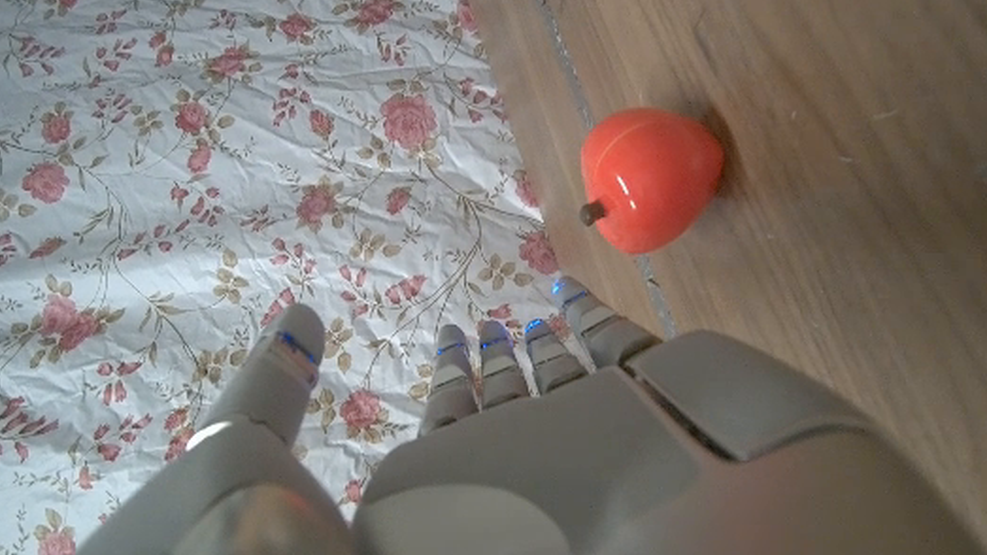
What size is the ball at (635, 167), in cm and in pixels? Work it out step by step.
Physical size ≈ 5.7 cm
Edges: (588, 132), (699, 215)
Apparent size = √((699 - 588)² + (215 - 132)²) = 139 px
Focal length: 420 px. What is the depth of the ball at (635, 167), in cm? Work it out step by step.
Depth = focal length × physical size / apparent size = 420 × 5.7 / 139 = 17.2 cm
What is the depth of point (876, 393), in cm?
14.3
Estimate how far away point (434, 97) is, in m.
0.622
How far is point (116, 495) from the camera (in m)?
0.494
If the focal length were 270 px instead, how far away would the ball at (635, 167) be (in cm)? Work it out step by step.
Depth = focal length × physical size / apparent size = 270 × 5.7 / 139 = 11.1 cm
